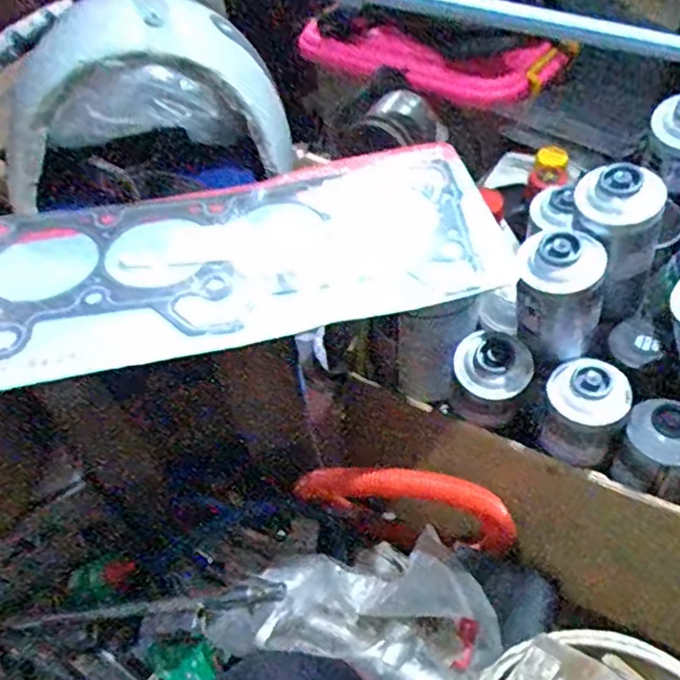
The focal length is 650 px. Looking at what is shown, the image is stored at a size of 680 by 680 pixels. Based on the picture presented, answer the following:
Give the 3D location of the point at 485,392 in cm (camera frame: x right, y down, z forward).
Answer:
(11.6, 4.2, 51.0)

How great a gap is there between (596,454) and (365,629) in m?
0.25

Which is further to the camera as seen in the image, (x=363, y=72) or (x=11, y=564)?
(x=363, y=72)

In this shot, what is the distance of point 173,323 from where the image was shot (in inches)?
16.75

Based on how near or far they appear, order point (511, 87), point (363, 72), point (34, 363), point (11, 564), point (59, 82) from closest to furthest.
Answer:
point (34, 363)
point (59, 82)
point (11, 564)
point (511, 87)
point (363, 72)

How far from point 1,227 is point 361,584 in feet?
1.31

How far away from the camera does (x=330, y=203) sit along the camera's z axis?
49.9 cm

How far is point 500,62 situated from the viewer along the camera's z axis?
791 millimetres

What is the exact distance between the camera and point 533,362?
509 millimetres

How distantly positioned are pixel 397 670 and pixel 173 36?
0.52 m

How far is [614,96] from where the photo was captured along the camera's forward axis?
69.6 cm

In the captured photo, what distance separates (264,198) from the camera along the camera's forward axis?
1.671ft

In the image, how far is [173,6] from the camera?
50.0 cm

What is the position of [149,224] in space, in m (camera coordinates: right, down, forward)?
(-0.140, -0.084, 0.493)

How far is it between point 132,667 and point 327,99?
0.73 meters

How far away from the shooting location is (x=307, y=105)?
907 mm

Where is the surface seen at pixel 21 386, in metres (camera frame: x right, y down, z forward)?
(-0.197, 0.029, 0.413)

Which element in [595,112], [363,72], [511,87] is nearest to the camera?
[595,112]

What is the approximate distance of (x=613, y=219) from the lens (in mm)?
469

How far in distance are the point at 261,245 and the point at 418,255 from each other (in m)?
0.12

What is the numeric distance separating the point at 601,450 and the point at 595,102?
407 mm

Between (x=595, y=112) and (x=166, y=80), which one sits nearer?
(x=166, y=80)
